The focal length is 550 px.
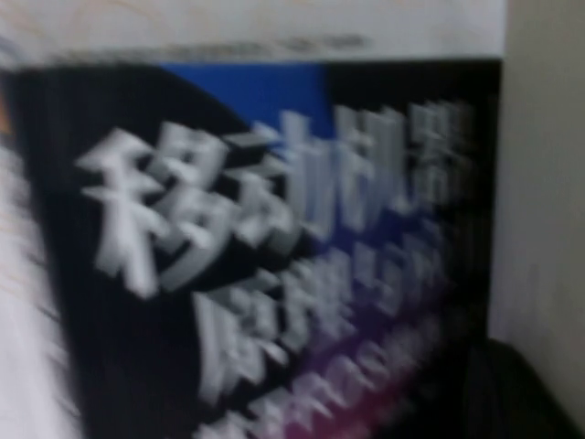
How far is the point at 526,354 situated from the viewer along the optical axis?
0.344 feet

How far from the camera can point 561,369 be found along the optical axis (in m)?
0.095

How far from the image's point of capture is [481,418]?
0.322ft

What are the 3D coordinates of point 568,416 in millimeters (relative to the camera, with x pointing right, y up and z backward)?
(45, -30, -88)

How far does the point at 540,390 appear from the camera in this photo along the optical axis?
0.091 m

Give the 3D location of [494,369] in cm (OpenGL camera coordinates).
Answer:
(3.7, -2.5, -9.7)

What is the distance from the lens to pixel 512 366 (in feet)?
0.322

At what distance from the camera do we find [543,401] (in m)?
0.087

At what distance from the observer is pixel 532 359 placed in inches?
4.04

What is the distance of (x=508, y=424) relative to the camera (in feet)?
0.263

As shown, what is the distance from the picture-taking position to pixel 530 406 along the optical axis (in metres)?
0.085
